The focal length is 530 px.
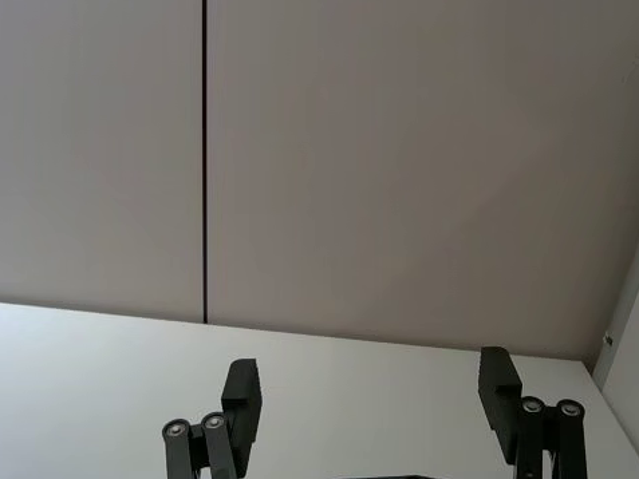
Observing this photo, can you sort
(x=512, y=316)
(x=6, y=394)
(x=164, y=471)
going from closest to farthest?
(x=164, y=471) → (x=6, y=394) → (x=512, y=316)

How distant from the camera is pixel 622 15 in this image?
1.395 feet

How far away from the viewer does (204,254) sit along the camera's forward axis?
56.2cm

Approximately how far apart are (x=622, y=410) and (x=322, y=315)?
1.016 ft

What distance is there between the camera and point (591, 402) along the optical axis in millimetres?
502

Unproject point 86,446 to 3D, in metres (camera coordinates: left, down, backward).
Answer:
(0.183, 0.163, -0.426)

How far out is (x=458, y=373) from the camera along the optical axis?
1.754 ft

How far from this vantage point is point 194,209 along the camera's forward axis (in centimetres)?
54.1

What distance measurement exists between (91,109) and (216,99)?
120 mm

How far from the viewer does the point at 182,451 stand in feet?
0.465

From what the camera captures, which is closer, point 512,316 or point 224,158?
point 224,158

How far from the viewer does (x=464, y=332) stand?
0.572 metres

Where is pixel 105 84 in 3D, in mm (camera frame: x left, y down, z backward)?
(198, -143, -498)

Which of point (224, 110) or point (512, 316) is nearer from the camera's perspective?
point (224, 110)

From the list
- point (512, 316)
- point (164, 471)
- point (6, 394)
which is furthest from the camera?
point (512, 316)

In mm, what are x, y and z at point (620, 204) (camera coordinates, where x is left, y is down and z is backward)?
(-293, -34, -492)

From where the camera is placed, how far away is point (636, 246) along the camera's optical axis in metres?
0.505

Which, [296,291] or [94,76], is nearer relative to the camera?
[94,76]

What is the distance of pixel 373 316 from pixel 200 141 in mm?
256

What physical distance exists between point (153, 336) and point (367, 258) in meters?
0.237

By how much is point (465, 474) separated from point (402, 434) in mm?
62

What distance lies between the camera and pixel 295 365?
0.534 m

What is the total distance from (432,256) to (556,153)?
156 mm
